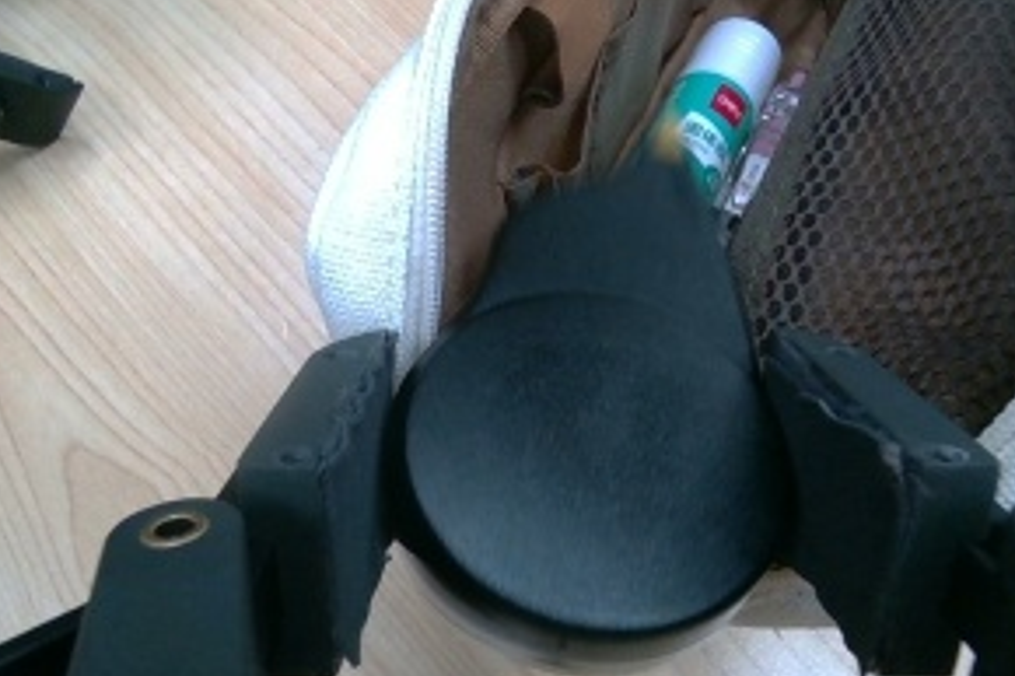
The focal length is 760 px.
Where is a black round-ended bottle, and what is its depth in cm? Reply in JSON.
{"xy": [589, 450], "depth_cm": 8.3}
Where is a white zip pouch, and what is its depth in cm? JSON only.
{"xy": [379, 187], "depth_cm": 11.5}
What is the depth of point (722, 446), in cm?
8.5
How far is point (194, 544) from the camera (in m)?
0.063
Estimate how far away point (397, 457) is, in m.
0.085
